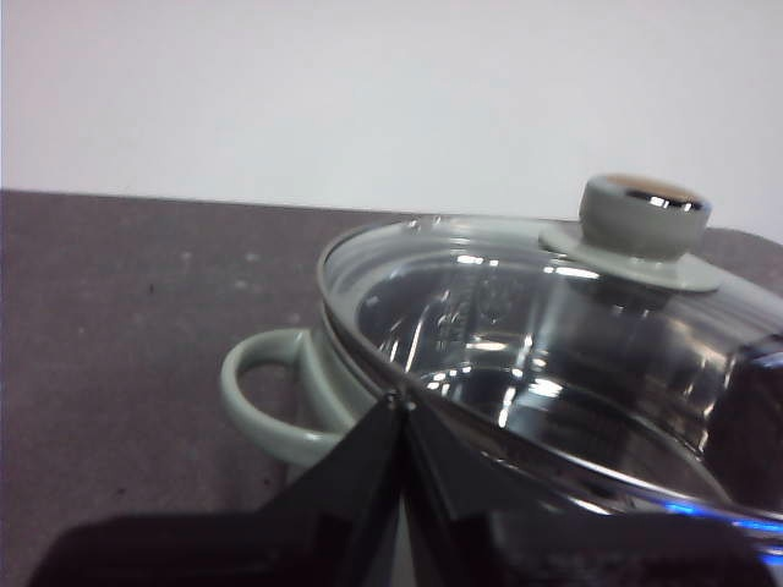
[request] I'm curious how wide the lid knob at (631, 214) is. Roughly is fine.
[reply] 3 centimetres.
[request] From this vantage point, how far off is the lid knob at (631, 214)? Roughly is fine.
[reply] 21 centimetres.
